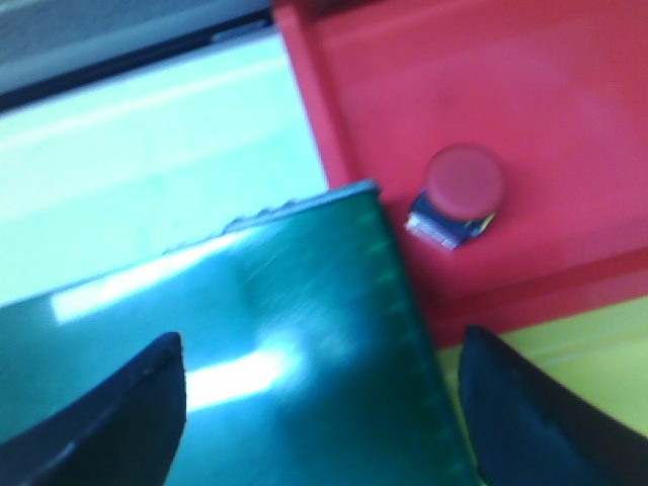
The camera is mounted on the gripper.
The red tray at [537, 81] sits 274 mm from the gripper's fingertips.
